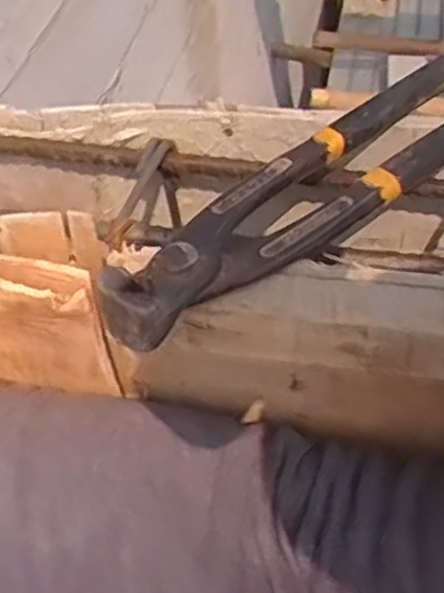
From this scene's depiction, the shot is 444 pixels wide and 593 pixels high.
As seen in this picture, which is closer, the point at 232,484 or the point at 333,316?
the point at 333,316

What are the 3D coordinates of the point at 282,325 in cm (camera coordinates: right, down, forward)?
(2.0, 1.0, 27.8)

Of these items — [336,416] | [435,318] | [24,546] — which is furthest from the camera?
[336,416]

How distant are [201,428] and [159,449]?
2.0 cm

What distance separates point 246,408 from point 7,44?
28.45 inches

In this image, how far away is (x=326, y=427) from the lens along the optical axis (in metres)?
0.36

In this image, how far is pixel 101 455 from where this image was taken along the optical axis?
317 millimetres

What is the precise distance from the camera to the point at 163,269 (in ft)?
0.87

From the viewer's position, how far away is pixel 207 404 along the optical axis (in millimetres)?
363

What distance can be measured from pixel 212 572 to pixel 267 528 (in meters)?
0.03

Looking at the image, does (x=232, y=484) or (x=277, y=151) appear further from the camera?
(x=277, y=151)

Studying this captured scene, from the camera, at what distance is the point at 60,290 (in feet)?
1.03

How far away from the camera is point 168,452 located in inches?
12.77

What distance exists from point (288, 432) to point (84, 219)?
0.12 meters

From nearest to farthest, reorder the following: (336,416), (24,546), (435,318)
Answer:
(435,318) < (24,546) < (336,416)

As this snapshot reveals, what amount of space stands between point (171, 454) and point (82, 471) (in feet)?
0.12

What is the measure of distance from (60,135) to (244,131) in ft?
0.28

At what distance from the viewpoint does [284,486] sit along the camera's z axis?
324 millimetres

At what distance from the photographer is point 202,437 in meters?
0.33

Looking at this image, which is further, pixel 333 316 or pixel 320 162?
pixel 320 162

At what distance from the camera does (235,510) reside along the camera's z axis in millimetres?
317

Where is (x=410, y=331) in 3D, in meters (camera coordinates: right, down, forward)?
(0.062, 0.011, 0.269)

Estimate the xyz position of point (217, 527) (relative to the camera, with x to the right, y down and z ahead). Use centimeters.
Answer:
(-0.2, 8.7, 31.6)
